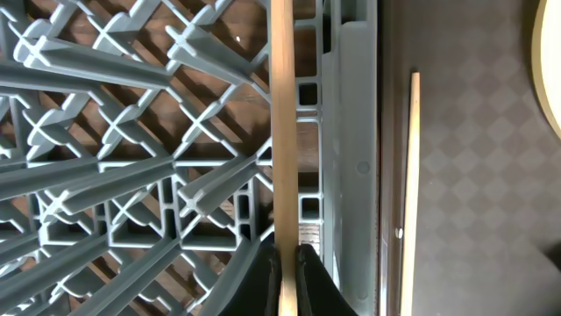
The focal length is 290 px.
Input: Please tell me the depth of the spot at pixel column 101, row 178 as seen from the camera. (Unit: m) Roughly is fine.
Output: 0.12m
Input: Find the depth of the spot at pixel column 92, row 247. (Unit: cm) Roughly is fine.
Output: 18cm
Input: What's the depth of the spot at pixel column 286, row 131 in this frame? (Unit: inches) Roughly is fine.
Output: 3in
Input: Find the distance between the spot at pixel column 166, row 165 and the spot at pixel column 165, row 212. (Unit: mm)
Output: 33mm
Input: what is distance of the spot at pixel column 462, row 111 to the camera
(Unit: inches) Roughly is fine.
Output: 6in
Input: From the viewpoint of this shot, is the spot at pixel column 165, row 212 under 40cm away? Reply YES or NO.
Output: YES
